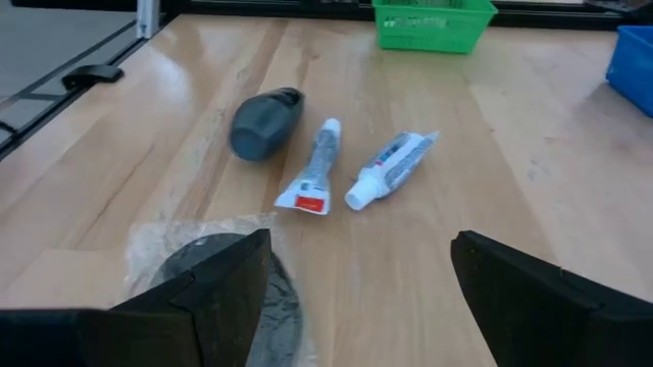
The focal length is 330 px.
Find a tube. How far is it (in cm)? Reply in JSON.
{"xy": [386, 171], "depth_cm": 23.5}
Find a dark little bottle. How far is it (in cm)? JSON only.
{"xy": [268, 113], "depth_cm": 25.2}
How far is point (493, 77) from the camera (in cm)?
38.7
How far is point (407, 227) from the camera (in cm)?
22.4
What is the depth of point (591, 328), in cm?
5.7
